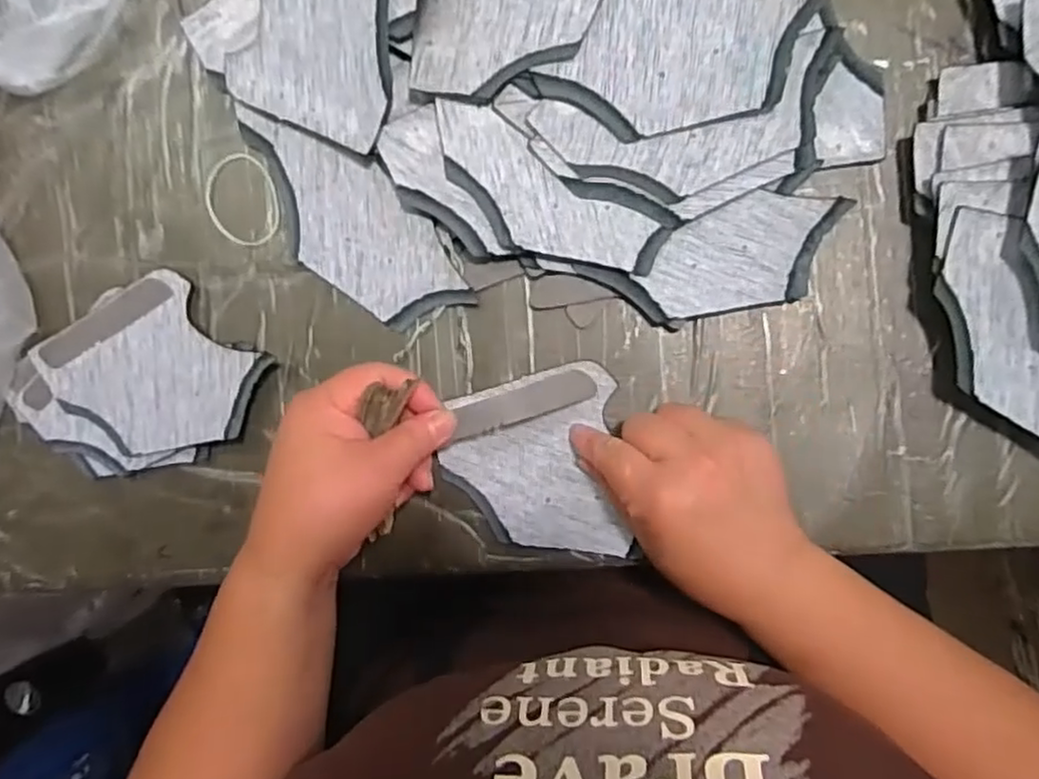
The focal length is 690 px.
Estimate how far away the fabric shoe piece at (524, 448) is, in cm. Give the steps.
Edge pixels: (582, 361), (582, 554)
Real span ≈ 10.8 cm
Span in pixels = 554 - 361 = 193 px
Distance from the camera = focal length · real span / span in pixels = 690 · 10.8 / 193 = 38.6 cm
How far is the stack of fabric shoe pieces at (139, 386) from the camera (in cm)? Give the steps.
Edge pixels: (189, 282), (44, 441)
Real span ≈ 13.0 cm
Span in pixels = √((189 - 44)² + (441 - 282)²) = 215 px
Distance from the camera = focal length · real span / span in pixels = 690 · 13.0 / 215 = 41.7 cm
